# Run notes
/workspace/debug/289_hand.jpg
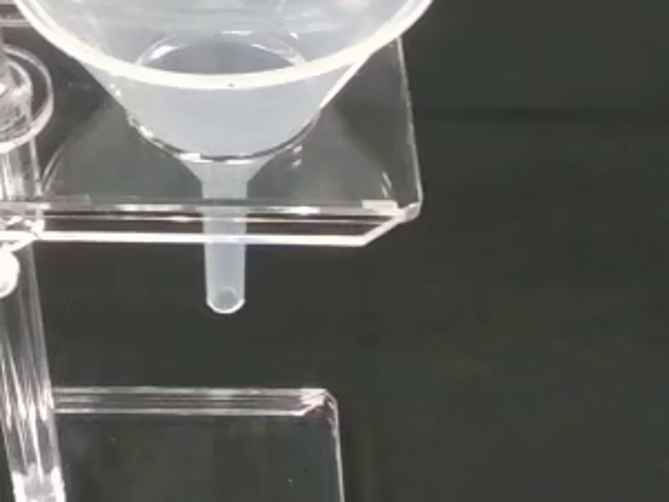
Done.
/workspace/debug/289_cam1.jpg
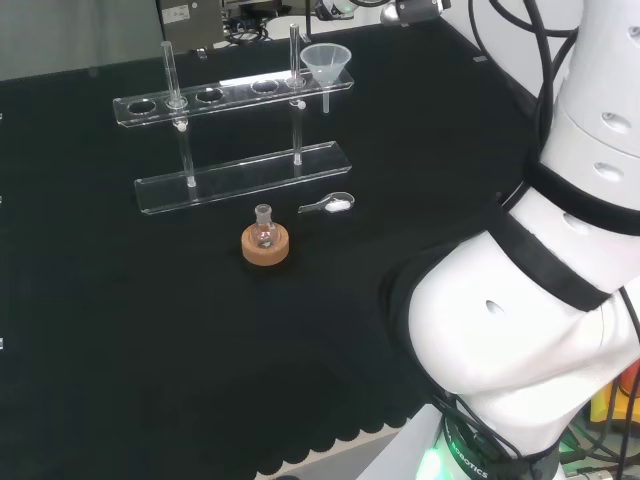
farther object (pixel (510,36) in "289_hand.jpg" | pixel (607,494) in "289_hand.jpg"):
pixel (510,36) in "289_hand.jpg"
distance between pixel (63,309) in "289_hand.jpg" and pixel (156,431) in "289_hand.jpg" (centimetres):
6.6
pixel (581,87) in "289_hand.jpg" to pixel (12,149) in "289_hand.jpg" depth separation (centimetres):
31.1
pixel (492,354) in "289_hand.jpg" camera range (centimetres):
49.7
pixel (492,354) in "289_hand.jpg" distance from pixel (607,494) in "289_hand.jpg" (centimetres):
6.5
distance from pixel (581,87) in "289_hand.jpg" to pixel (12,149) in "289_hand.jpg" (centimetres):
36.1
